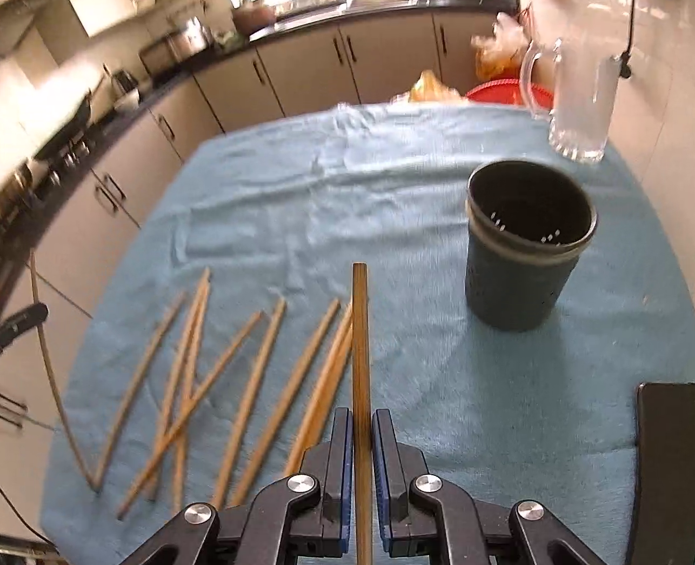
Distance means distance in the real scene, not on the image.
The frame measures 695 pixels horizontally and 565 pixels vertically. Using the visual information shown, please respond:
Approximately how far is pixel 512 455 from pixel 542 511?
0.459 feet

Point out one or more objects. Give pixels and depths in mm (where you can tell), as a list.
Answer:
- glass mug (579,103)
- dark perforated holder cup (527,252): 153 mm

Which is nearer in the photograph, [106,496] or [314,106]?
[106,496]

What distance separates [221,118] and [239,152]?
1.27 meters

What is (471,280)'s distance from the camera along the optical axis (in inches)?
8.80

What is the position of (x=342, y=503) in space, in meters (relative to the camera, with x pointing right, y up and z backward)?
(-0.001, -0.054, -0.069)

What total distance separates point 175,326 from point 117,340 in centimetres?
9.9

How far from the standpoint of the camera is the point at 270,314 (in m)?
0.28

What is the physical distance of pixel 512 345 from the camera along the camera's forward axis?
0.22 m

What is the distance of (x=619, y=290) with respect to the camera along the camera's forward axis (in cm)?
21.6

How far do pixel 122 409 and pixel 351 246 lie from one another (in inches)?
11.13

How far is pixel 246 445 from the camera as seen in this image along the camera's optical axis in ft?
0.71

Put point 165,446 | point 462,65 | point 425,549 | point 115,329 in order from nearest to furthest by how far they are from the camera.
point 425,549 → point 165,446 → point 115,329 → point 462,65

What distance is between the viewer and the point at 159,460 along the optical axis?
0.22 metres

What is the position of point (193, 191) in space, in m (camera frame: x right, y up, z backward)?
(-0.235, 0.146, -0.460)

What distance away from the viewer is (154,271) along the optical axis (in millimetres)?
370

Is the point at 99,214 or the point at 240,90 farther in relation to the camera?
the point at 240,90

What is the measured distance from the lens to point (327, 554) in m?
0.06
